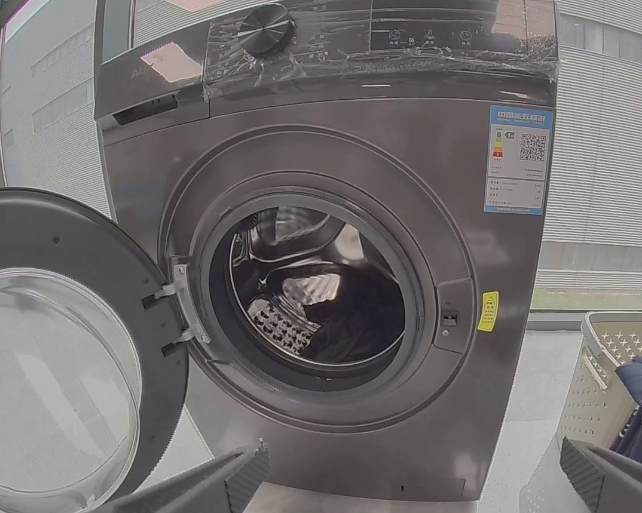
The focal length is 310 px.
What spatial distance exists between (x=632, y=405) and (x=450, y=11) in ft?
1.94

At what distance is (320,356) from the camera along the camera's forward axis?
1.920 ft

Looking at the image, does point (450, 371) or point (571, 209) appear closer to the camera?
point (450, 371)

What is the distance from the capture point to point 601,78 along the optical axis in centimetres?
70.0

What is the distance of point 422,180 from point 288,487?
0.69 m

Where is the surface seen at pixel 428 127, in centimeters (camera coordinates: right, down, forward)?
(10.0, -13.1, 28.6)

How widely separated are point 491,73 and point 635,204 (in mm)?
1132

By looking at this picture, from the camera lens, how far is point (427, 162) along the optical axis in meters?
0.30

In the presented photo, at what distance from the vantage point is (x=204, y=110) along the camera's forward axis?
0.35 meters

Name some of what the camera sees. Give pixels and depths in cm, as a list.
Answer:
- washing machine [361,132]: 31.0 cm

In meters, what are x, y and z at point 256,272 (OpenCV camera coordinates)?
(-0.146, 0.034, 0.719)

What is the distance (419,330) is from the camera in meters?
0.37

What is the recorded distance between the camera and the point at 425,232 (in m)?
0.33

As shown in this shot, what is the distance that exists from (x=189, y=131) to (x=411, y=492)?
0.71m

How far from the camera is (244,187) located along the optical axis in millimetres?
383

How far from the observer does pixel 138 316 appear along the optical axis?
405 mm

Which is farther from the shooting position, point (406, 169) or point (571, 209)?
point (571, 209)
